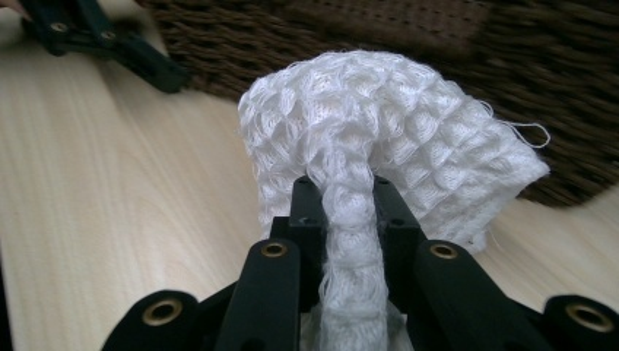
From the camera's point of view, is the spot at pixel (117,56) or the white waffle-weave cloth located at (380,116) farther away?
The spot at pixel (117,56)
